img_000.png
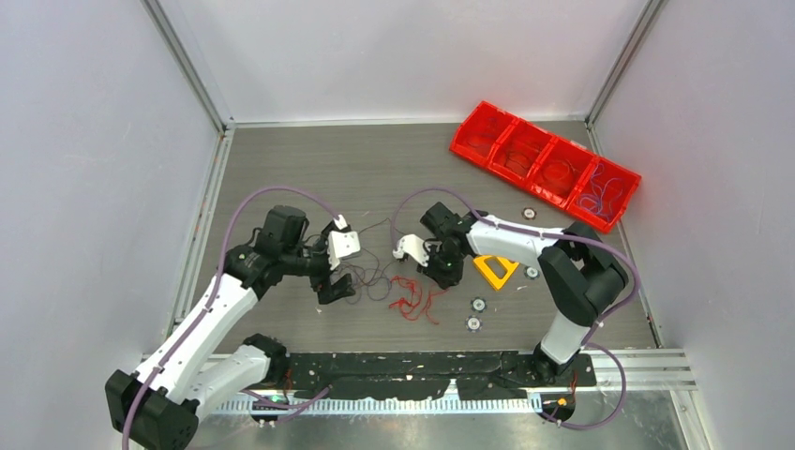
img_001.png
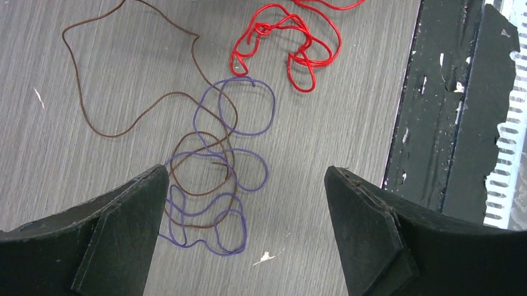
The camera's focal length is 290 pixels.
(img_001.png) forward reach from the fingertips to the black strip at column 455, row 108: 12.9 cm
